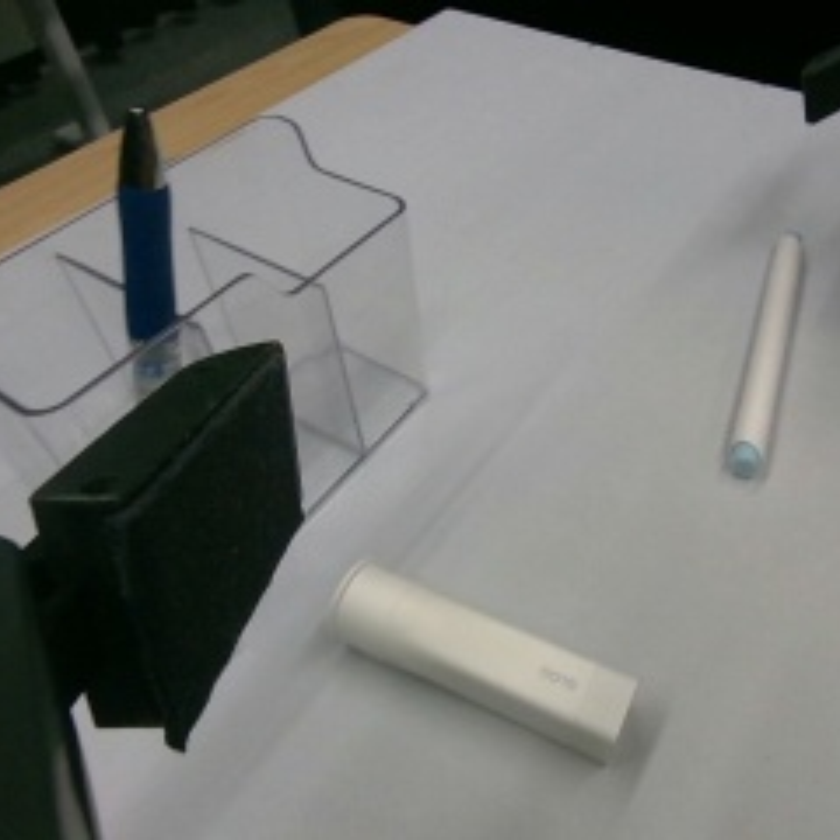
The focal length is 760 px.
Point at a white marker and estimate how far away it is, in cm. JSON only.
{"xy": [551, 691], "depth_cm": 20.5}
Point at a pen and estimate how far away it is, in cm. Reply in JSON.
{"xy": [141, 201], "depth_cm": 16.6}
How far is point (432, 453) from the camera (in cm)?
28.8
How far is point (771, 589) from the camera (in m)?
0.25
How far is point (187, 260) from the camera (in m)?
0.25
